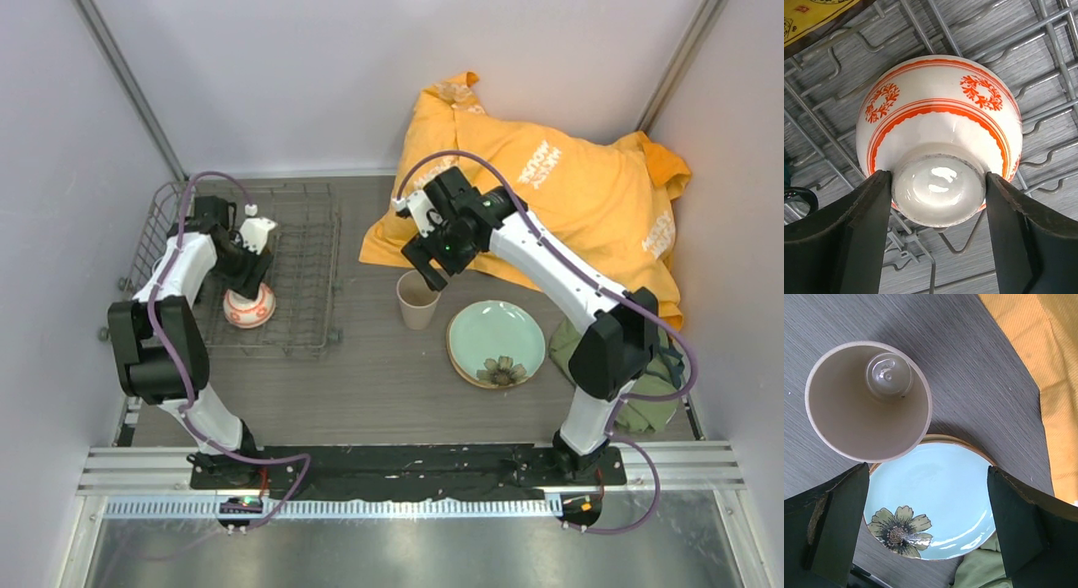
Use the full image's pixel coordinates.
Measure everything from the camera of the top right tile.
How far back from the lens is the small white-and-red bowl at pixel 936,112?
0.138m
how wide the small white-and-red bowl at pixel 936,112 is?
0.086m
